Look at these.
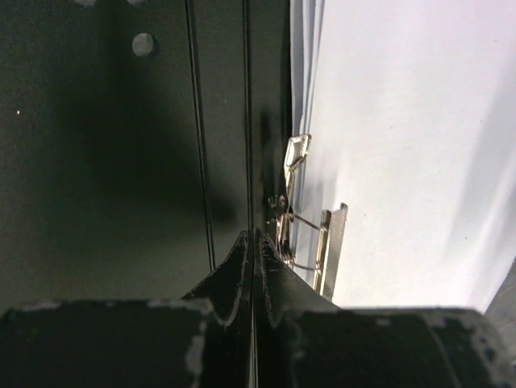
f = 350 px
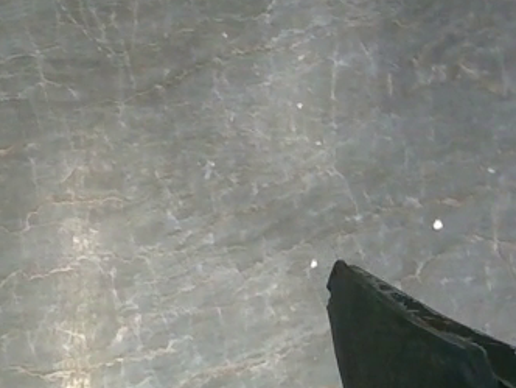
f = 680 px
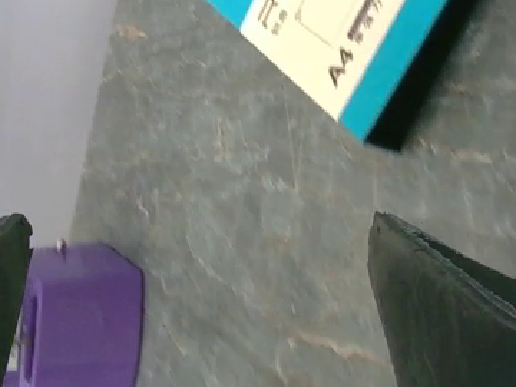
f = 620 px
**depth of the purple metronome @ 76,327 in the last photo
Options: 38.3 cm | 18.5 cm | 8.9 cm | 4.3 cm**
38.3 cm

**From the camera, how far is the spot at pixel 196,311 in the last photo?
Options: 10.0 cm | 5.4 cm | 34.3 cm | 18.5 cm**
34.3 cm

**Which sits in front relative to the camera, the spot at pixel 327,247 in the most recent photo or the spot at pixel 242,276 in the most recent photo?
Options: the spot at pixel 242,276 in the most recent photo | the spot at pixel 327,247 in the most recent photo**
the spot at pixel 327,247 in the most recent photo

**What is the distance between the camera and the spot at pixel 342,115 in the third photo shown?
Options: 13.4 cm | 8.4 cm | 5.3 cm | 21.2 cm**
21.2 cm

